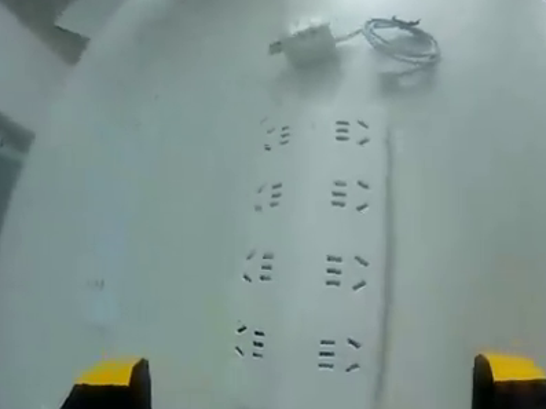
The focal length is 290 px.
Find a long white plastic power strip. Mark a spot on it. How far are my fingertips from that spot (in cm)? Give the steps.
Where the fingertips would meet: pixel (297, 339), depth ≈ 12.4 cm
Long white plastic power strip: pixel (310, 267), depth ≈ 16.0 cm
Forward = object depth - fingertip depth = 16.0 - 12.4 = 3.6 cm
Right of the fingertips ≈ 0.7 cm
Down from the fingertips ≈ -2.8 cm
Distance = √(forward² + right² + down²) = √(3.6² + 0.7² + (-2.8)²) = 4.6 cm
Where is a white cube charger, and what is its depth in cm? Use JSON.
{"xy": [304, 37], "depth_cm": 22.4}
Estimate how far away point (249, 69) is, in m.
0.272
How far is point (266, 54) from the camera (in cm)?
27.3
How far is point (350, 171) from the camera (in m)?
0.176
